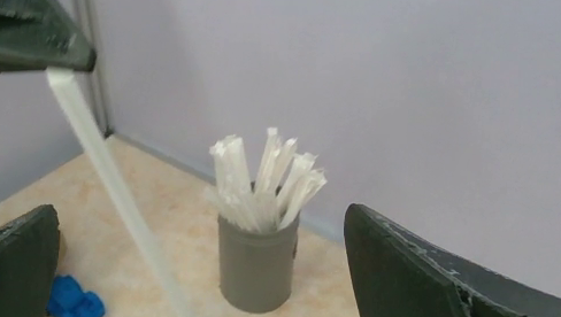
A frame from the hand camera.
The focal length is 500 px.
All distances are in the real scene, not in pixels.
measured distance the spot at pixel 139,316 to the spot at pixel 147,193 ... 26.8 cm
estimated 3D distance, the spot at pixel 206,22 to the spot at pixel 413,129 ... 36.3 cm
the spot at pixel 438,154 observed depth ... 70.0 cm
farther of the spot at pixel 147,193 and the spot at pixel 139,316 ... The spot at pixel 147,193
